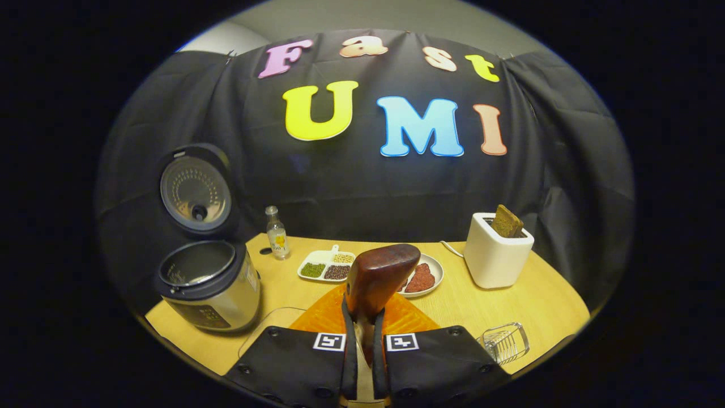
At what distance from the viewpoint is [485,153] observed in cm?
68.1

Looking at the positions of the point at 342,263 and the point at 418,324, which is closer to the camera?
the point at 418,324

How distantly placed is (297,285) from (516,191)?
108.9cm

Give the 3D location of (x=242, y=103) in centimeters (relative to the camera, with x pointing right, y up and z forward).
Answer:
(-61.6, 60.9, 60.9)

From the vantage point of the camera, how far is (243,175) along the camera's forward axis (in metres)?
0.701

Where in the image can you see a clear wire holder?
(504, 341)

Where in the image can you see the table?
[510, 305]

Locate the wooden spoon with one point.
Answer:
(376, 278)

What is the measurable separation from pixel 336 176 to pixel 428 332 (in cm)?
71.6

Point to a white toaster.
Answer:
(497, 254)

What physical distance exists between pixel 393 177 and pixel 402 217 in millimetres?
202

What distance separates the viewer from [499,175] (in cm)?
70.1

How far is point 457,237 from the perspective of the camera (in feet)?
2.596

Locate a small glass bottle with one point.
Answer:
(276, 233)

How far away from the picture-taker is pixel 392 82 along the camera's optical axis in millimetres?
619

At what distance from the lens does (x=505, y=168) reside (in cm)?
68.9

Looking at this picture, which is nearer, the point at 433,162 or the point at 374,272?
the point at 374,272

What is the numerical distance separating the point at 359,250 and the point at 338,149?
457 mm

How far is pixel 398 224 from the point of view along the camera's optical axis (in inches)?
30.78

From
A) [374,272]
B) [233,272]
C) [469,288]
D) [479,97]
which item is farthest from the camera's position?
[479,97]

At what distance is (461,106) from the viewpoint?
630 millimetres

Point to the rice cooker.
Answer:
(207, 283)

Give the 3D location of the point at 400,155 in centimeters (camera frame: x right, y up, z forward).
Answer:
(15.7, 24.8, 70.8)
